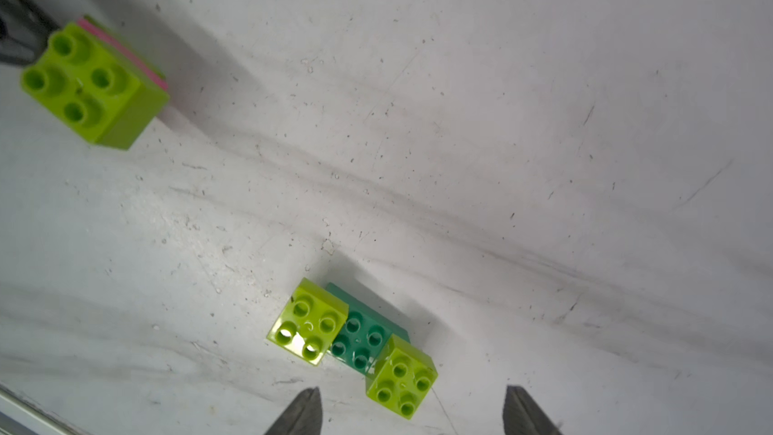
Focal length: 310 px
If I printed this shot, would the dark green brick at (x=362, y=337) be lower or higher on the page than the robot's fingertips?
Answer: higher
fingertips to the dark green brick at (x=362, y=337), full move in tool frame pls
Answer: left 3.2 cm, down 5.0 cm, forward 7.8 cm
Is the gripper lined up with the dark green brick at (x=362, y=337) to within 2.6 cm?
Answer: no
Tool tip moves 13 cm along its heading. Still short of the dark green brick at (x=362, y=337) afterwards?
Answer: no
